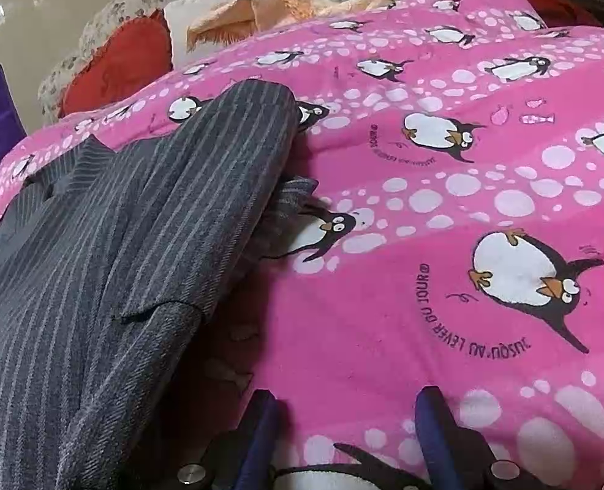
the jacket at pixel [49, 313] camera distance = 12.0cm
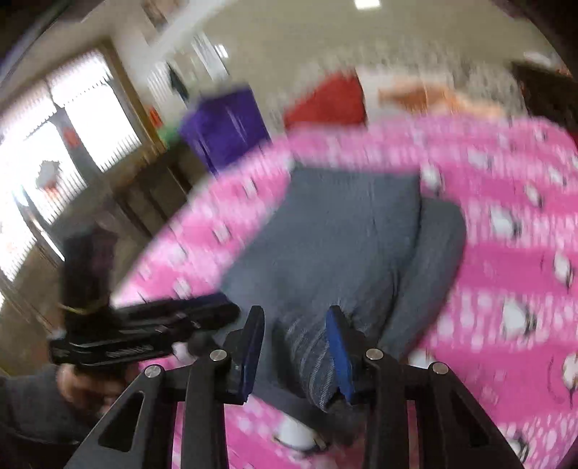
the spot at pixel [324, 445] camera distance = 12.7cm
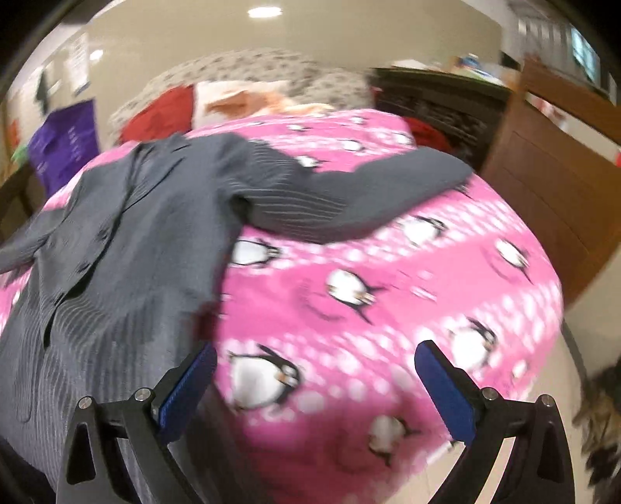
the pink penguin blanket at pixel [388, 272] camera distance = 22.5cm
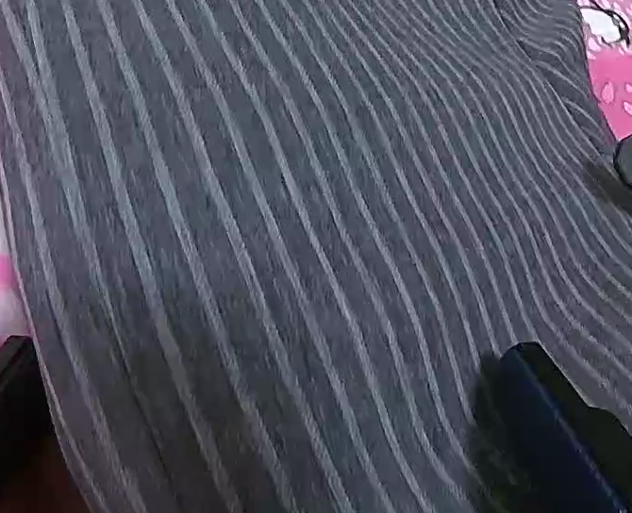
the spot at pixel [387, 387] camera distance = 11.1cm
